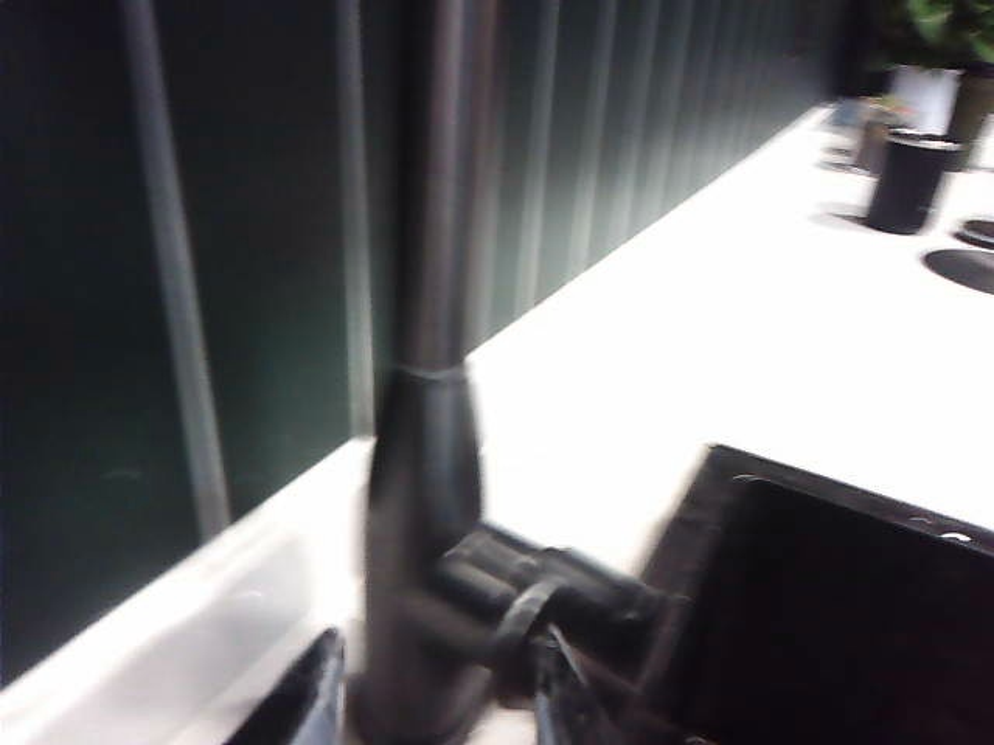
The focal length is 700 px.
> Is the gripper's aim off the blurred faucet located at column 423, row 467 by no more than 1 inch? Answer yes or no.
no
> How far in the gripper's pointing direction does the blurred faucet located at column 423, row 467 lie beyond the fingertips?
About 3 inches, forward only.
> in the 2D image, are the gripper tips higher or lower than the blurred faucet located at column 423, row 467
In the 2D image, the gripper tips appear lower than the blurred faucet located at column 423, row 467.
